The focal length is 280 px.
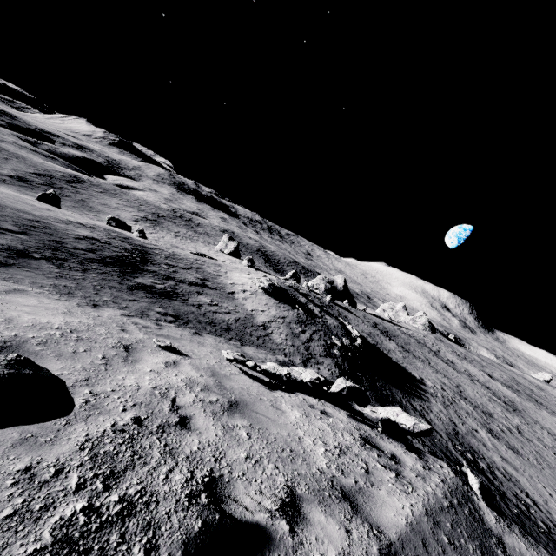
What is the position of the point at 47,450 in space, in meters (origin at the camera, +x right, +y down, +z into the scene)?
(-2.55, 1.91, 3.07)

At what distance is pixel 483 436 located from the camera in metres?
25.5

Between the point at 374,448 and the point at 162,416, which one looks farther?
the point at 374,448

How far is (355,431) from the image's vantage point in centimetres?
663

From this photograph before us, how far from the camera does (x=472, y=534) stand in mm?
4473

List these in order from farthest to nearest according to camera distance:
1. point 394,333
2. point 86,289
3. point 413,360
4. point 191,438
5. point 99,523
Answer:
point 394,333, point 413,360, point 86,289, point 191,438, point 99,523

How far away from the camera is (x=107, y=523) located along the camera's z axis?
2.55 meters

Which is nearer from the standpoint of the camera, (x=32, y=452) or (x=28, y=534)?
(x=28, y=534)

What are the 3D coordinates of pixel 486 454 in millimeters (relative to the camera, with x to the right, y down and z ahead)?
(16302, 13852, 21781)

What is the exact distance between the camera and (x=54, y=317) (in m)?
6.45

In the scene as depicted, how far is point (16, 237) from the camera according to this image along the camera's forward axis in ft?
39.9

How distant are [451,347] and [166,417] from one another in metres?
92.6

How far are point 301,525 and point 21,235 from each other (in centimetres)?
1597

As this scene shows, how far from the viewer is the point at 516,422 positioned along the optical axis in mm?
35688

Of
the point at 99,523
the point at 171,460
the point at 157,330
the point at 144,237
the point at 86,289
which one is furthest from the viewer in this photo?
the point at 144,237

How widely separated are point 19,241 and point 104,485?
13.3 m

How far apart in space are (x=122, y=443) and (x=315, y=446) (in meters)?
3.59

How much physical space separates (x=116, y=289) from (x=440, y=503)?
42.1ft

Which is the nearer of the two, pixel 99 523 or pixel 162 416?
pixel 99 523

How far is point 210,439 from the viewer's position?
434 centimetres

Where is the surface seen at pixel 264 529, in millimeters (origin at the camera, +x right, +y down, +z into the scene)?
(-150, 2801, 3096)

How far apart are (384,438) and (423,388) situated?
28874 millimetres

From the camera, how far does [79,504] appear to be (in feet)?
8.62
